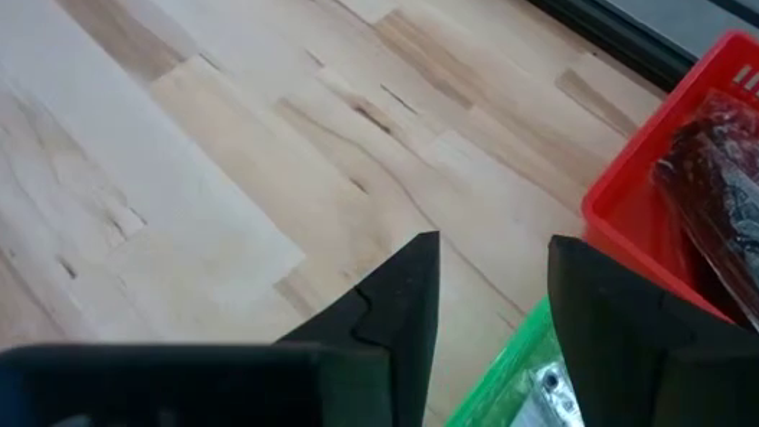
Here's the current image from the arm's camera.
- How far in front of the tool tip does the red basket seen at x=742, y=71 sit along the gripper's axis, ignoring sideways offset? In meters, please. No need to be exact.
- 0.17m
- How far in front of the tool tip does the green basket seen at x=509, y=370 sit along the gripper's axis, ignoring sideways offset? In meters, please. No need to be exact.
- 0.03m
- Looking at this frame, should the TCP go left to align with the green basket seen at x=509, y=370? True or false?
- false
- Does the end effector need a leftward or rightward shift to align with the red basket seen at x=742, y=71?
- right
